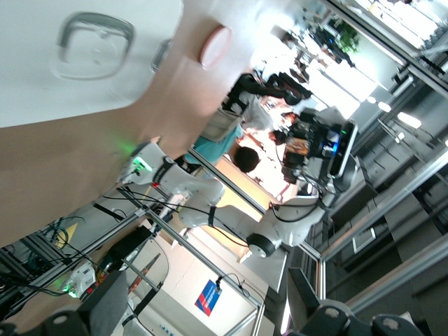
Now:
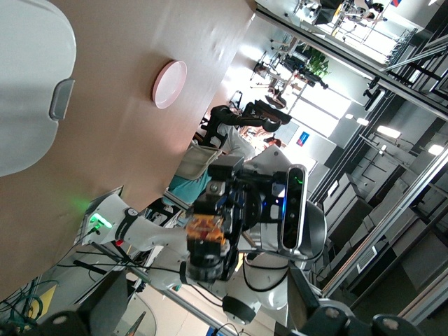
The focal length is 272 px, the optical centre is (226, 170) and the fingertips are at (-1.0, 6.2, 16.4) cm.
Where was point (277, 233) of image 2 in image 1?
[321, 167]
